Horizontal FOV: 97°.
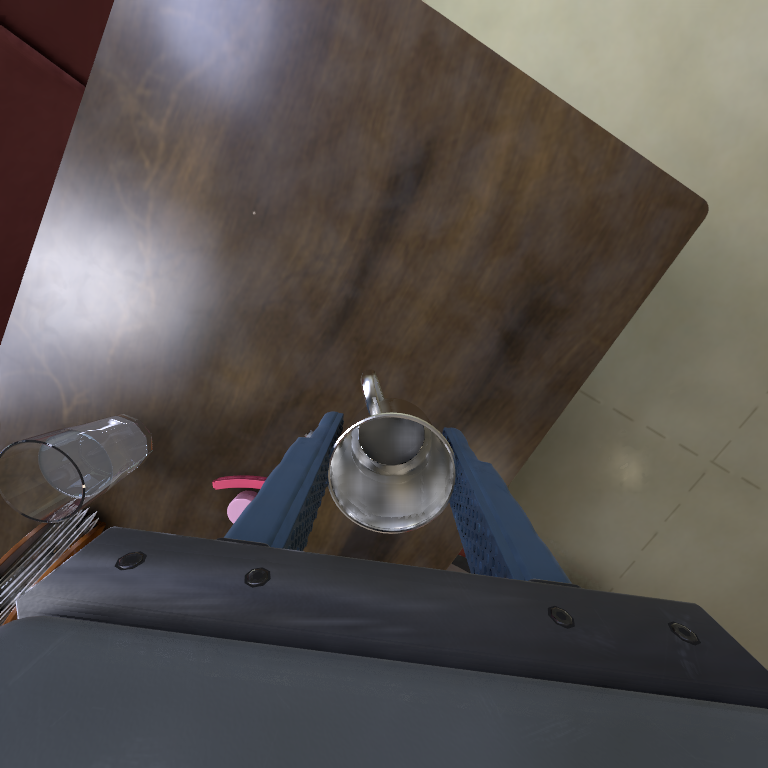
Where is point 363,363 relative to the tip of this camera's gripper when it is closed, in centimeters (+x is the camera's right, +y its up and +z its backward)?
(-2.6, 5.5, -15.1)

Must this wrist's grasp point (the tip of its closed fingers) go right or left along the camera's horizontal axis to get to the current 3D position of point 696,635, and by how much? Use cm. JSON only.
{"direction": "right", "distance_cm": 5.6}

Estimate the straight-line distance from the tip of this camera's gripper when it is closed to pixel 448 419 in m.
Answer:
0.176

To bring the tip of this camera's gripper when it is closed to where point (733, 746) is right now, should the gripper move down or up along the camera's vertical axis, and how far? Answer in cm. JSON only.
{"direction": "down", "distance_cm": 1.7}

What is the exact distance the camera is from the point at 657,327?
0.766 meters

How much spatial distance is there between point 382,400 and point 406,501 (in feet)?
0.187

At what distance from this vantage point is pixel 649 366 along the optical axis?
2.576ft

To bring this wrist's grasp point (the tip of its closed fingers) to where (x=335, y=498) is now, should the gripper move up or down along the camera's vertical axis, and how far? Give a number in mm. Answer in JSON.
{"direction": "down", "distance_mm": 22}

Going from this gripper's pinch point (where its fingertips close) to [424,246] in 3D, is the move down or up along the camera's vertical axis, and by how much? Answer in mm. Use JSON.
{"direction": "up", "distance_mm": 168}

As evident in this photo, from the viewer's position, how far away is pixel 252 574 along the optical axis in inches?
2.53

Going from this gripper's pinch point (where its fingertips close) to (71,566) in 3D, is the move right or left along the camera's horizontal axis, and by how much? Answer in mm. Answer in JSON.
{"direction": "left", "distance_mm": 61}

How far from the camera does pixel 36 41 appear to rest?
1.429 ft

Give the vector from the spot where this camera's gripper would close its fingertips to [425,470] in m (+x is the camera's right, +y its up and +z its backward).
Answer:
(0.020, -0.018, 0.008)

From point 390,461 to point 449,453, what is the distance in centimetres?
6.8

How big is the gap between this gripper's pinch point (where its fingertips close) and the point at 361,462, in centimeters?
2.4

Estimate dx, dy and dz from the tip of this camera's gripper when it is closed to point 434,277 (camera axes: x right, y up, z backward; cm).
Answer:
(4.6, 14.0, -13.1)

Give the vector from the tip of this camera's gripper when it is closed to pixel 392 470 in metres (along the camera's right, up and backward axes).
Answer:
(0.001, -0.021, -0.007)

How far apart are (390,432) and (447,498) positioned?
62 mm

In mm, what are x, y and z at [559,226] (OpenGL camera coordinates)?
(169, 152, -325)

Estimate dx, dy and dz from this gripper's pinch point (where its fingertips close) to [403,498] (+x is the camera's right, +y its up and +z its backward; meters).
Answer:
(0.006, -0.030, 0.019)
